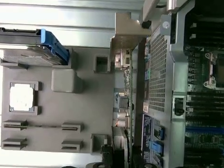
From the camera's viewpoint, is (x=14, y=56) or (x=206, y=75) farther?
(x=206, y=75)

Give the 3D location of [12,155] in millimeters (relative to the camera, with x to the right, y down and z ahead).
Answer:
(-200, 143, 360)

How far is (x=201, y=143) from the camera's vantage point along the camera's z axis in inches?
13.91

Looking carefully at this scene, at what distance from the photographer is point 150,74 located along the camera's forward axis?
1.038ft

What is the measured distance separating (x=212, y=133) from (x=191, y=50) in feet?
0.546

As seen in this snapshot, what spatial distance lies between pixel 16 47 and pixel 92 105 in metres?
0.182

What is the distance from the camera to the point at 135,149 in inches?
5.68

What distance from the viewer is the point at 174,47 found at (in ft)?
0.739

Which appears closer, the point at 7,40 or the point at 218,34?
the point at 7,40

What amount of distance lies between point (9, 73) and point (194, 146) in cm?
38.6

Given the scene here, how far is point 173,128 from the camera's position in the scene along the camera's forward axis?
0.671ft

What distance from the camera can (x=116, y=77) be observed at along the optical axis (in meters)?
0.374

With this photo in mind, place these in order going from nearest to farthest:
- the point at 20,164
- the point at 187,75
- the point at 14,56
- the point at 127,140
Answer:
the point at 127,140, the point at 187,75, the point at 14,56, the point at 20,164

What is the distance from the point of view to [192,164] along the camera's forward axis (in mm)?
350

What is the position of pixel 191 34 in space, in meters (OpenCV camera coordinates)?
(0.145, -0.090, 0.349)

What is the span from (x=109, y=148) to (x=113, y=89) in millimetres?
229

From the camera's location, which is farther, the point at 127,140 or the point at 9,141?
the point at 9,141

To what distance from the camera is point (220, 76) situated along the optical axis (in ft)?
1.181

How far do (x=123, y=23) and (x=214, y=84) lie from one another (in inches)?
11.82

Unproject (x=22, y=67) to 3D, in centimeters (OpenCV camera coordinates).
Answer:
(-16.6, -3.0, 34.5)

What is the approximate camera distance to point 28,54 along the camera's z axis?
0.248 m

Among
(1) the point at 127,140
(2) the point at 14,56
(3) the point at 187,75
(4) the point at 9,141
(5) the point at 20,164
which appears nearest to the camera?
(1) the point at 127,140

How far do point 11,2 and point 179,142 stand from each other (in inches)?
15.73
